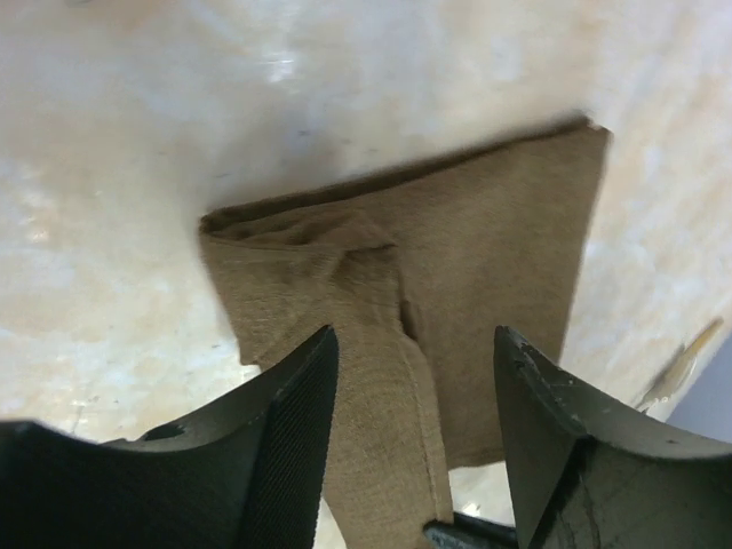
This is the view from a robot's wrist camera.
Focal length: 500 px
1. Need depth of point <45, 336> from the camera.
6.7 inches.
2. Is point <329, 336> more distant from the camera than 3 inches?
Yes.
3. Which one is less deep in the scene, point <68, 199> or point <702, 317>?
Point <68, 199>.
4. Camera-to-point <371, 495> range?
10.2 inches.
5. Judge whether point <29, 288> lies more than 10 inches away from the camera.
No.
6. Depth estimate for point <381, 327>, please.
7.9 inches.
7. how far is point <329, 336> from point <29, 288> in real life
3.7 inches.
